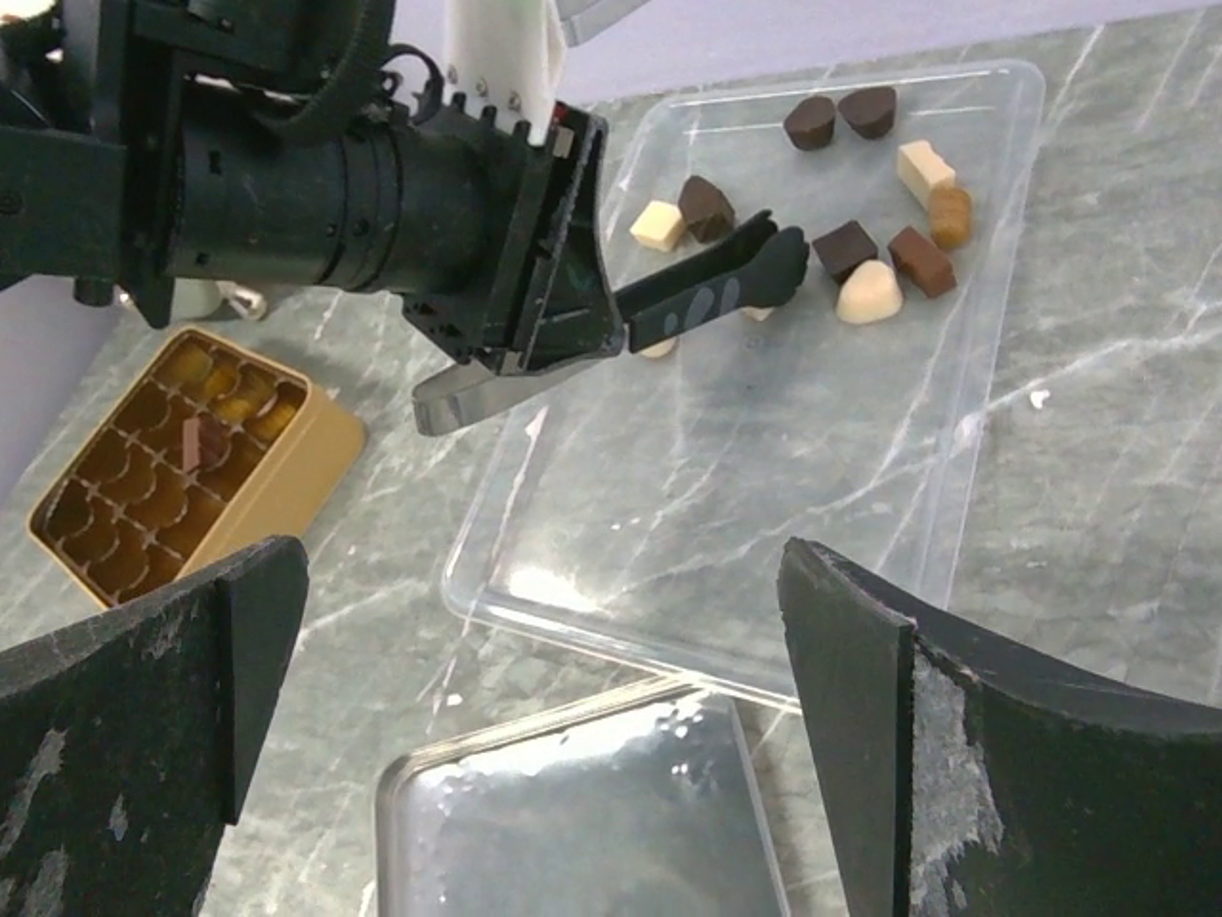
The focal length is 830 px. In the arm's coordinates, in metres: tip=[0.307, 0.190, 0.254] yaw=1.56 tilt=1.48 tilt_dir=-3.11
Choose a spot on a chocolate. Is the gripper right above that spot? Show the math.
Chocolate: at (919, 258)
Where the gripper would land: (817, 811)
Offset right in the picture ≈ 0.096 m
Offset up in the picture ≈ 0.246 m
Picture right, in the arm's axes = (cos(yaw), sin(yaw)) = (cos(1.56), sin(1.56)) = (0.011, 1.000)
Picture up, in the arm's axes = (-sin(yaw), cos(yaw)) = (-1.000, 0.011)
Move = offset right × picture right + offset up × picture up = 0.096 × (0.011, 1.000) + 0.246 × (-1.000, 0.011) = (-0.245, 0.099) m
Goal = tip + move = (0.307, 0.190) + (-0.245, 0.099) = (0.062, 0.289) m
Length of the move = √((-0.245)² + 0.099²) = 0.264 m
Lined up (within 0.02 m)? 0.264 ≥ 0.02, so no
